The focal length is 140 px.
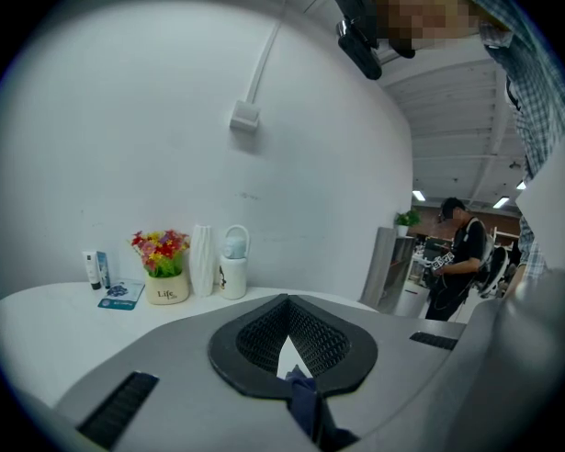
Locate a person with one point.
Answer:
[461, 258]

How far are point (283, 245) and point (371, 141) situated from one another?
905 millimetres

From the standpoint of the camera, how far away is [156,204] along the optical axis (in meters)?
0.327

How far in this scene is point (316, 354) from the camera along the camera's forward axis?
66mm

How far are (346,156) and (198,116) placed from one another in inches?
26.97

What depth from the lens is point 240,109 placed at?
1.159ft

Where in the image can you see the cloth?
(305, 405)

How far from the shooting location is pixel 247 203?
0.461 m

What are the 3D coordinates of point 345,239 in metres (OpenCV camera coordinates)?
(0.358, 0.075, 0.740)

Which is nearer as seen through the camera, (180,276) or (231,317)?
(231,317)

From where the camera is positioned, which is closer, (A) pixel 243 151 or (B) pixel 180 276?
(B) pixel 180 276

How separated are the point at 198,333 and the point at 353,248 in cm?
88.3

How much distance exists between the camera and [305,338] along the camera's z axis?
77 mm

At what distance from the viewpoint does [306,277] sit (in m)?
0.640

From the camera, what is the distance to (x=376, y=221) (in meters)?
0.895

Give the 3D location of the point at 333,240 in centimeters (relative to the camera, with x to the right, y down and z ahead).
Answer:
(26.6, 7.4, 69.1)

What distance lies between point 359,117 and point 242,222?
94.4 cm

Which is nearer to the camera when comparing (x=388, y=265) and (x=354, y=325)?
(x=354, y=325)

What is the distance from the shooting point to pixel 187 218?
378mm
